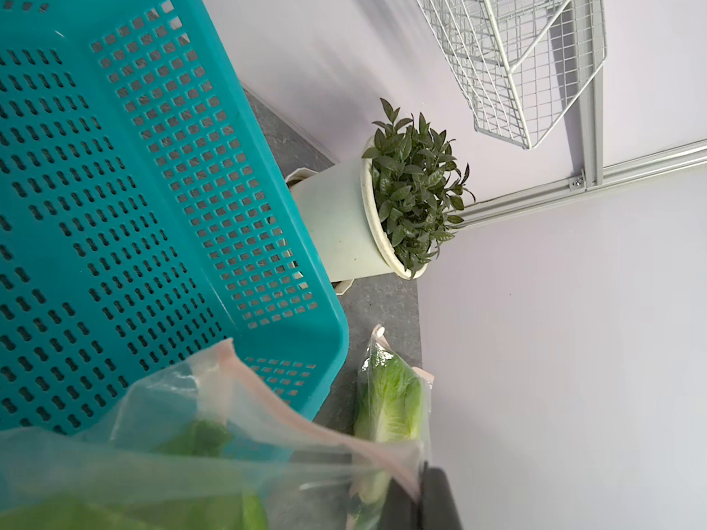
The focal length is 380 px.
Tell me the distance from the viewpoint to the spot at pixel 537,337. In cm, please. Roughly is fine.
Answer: around 70 centimetres
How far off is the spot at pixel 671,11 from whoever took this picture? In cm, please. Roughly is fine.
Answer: around 40 centimetres
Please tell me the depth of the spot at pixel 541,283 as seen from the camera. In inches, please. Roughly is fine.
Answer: around 29 inches
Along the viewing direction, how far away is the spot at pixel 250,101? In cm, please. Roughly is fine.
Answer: around 49 centimetres
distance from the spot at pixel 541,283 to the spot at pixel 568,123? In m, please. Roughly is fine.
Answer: around 0.29 metres
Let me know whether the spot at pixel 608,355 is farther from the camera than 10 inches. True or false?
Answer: true
